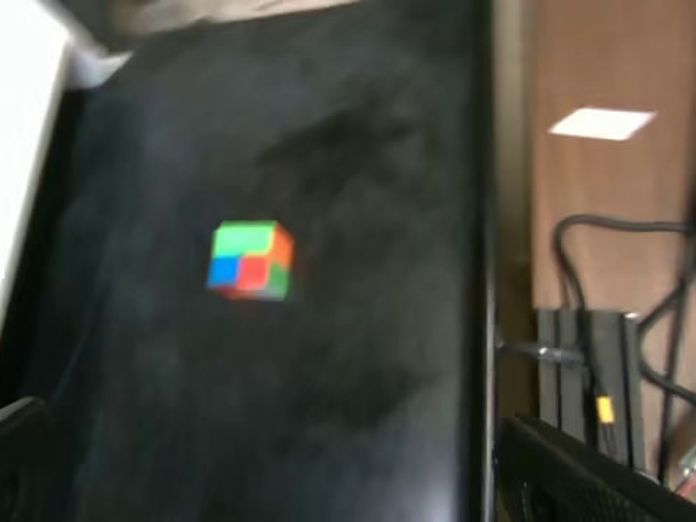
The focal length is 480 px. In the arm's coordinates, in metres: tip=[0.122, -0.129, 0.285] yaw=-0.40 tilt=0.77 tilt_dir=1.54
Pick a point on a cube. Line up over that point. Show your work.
Cube: at (251, 244)
Going straight down, the gripper lands at: (404, 382)
Offset right in the image ≈ -0.114 m
Offset up in the image ≈ 0.105 m
Image right, in the arm's axes = (cos(yaw), sin(yaw)) = (cos(-0.40), sin(-0.40)) = (0.921, -0.389)
Image up, in the arm's axes = (-sin(yaw), cos(yaw)) = (0.389, 0.921)
Move = offset right · image right + offset up · image up = -0.114 · (0.921, -0.389) + 0.105 · (0.389, 0.921) = (-0.064, 0.141) m
Target = tip + move = (0.122, -0.129) + (-0.064, 0.141) = (0.058, 0.012) m
Length of the move = √((-0.064)² + 0.141²) = 0.155 m
Lined up before the move (within 0.02 m)? 0.155 ≥ 0.02, so no
